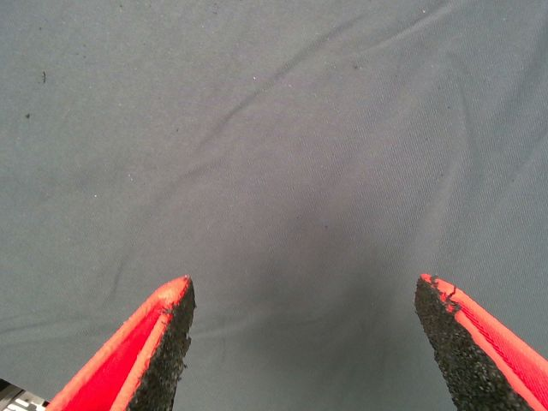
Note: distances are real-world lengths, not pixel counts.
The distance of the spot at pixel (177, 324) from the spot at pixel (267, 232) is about 121 mm.
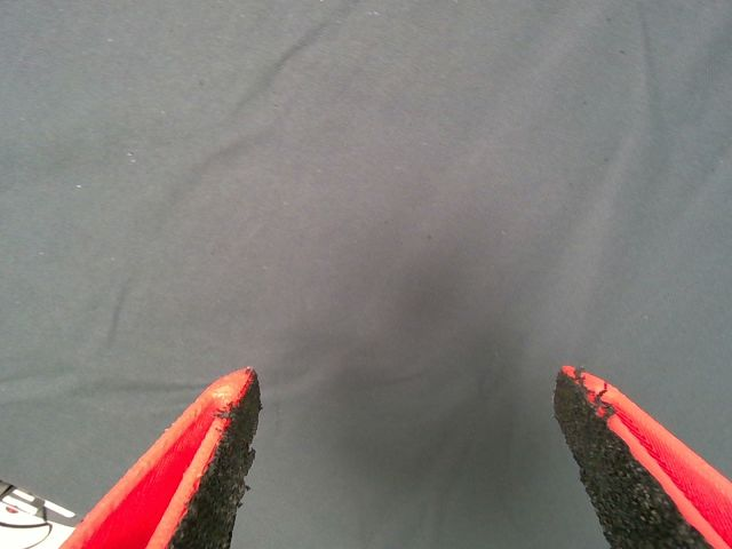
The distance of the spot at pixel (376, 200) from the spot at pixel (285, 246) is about 41 mm.
